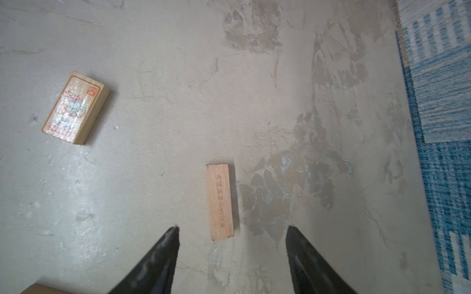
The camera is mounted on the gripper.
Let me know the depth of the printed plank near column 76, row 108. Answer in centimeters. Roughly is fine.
16
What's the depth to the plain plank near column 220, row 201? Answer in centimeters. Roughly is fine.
18
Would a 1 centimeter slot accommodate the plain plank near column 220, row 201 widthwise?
nope
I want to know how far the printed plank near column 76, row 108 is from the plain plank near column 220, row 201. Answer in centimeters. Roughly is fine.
16
